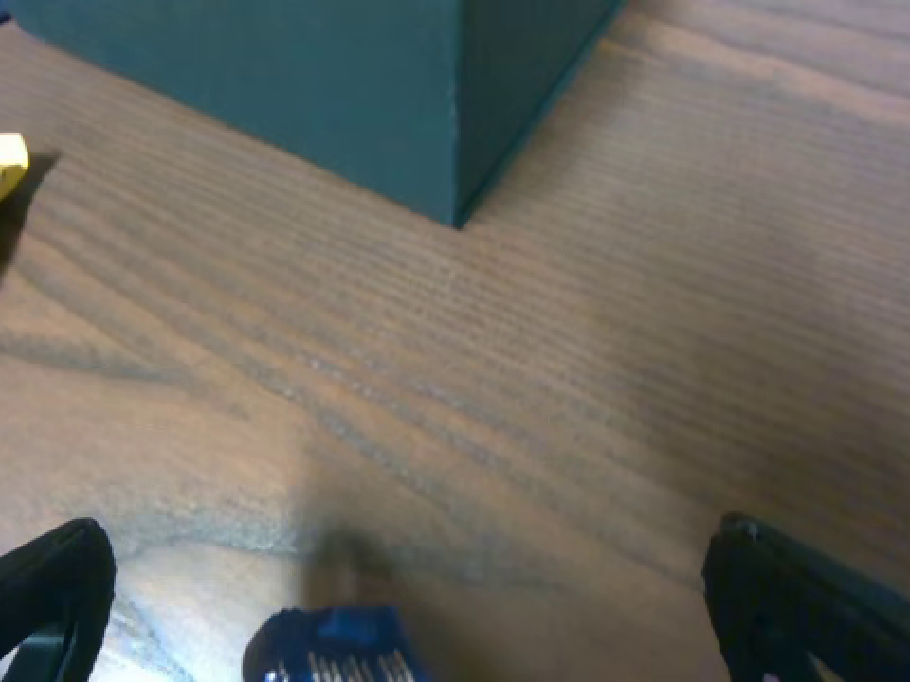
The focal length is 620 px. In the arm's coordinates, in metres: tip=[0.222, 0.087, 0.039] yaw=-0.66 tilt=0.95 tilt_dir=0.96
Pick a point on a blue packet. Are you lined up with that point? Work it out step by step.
Blue packet: pixel (344, 645)
Spot straight below the gripper: (419, 603)
Offset right in the image ~ -0.014 m
Offset up in the image ~ -0.010 m
Image right, in the arm's axes = (cos(yaw), sin(yaw)) = (cos(-0.66), sin(-0.66)) = (0.790, -0.613)
Image up, in the arm's axes = (-sin(yaw), cos(yaw)) = (0.613, 0.790)
Move = offset right * image right + offset up * image up = -0.014 * (0.790, -0.613) + (-0.010) * (0.613, 0.790) = (-0.017, 0.001) m
New position = tip + move = (0.222, 0.087) + (-0.017, 0.001) = (0.205, 0.088) m
Length of the move = sqrt((-0.017)**2 + 0.001**2) = 0.017 m
Lined up (within 0.02 m)? 0.017 < 0.02, so yes
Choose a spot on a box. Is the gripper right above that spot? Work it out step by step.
Box: pixel (399, 88)
Spot straight below the gripper: (419, 603)
Offset right in the image ~ -0.001 m
Offset up in the image ~ 0.113 m
Image right, in the arm's axes = (cos(yaw), sin(yaw)) = (cos(-0.66), sin(-0.66)) = (0.790, -0.613)
Image up, in the arm's axes = (-sin(yaw), cos(yaw)) = (0.613, 0.790)
Move = offset right * image right + offset up * image up = -0.001 * (0.790, -0.613) + 0.113 * (0.613, 0.790) = (0.068, 0.090) m
New position = tip + move = (0.222, 0.087) + (0.068, 0.090) = (0.290, 0.177) m
Length of the move = sqrt(0.068**2 + 0.090**2) = 0.113 m
Lined up (within 0.02 m)? 0.113 >= 0.02, so no
